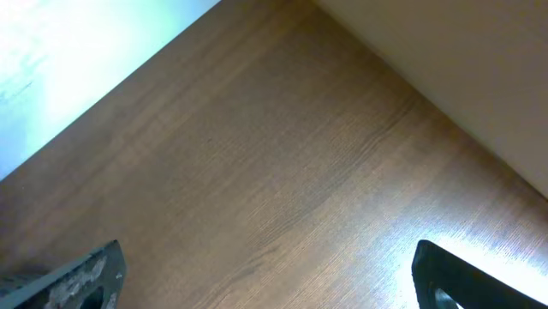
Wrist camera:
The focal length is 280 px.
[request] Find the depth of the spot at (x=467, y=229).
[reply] Roughly 45.0 centimeters from the viewpoint.
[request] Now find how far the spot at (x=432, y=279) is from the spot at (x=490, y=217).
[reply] About 48.9 centimeters apart.
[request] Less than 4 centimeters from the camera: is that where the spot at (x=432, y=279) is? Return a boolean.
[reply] false
